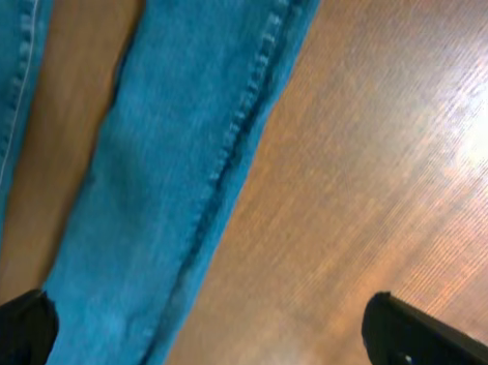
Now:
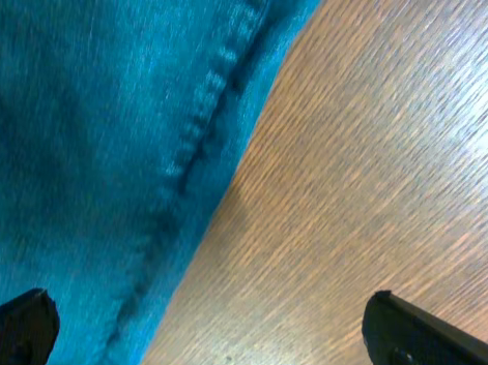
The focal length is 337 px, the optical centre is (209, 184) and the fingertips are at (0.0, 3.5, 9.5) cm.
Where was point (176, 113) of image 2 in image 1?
[214, 145]
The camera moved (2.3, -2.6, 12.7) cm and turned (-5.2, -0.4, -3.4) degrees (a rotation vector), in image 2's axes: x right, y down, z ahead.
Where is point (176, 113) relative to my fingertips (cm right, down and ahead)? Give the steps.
Same point in image 1: (214, 145)
Lens distortion: small
Without the rotation = (214, 145) rotated by (5.2, 0.4, 3.4) degrees = (220, 114)
Shift in x = 220 - 176 = 44 px
Pixels from centre = 220 - 209 = 11 px
Depth = (focal length × move right - pixels from centre × move ahead) / shift = (337 × 2.3 - 11 × 12.7) / 44 = (775.1 - 139.7) / 44 = 635.4 / 44 = 14.4 cm
Right of the camera = (x - centre x) × depth / focal length = (176 - 209) × 14.4 / 337 = -1.4 cm
Down from the camera = (y - centre y) × depth / focal length = (113 - 184) × 14.4 / 337 = -3.0 cm
From the fingertips = (right, down, depth) - fingertips = (-1.4, -3.0, 14.4) - (0.0, 3.5, 9.5) = (-1.4, -6.5, 4.9) cm
Between the fingers? no
